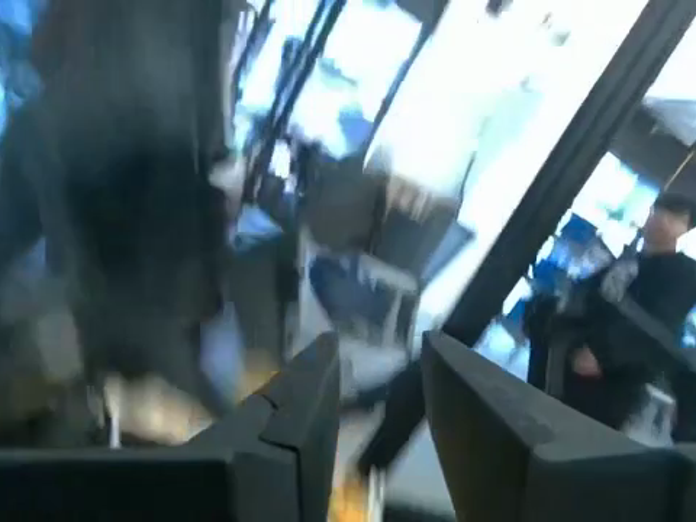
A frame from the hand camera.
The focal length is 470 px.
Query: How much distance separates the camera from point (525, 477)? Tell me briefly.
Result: 60 mm from the camera.
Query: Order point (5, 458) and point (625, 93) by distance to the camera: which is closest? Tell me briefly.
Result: Pretty sure it's point (5, 458).
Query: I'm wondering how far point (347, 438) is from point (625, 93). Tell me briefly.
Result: I get 437 mm.
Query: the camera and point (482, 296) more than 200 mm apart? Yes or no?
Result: yes
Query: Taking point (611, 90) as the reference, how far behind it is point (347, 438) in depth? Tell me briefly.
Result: Something like 112 mm.
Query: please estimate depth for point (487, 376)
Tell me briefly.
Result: 82 mm or so.
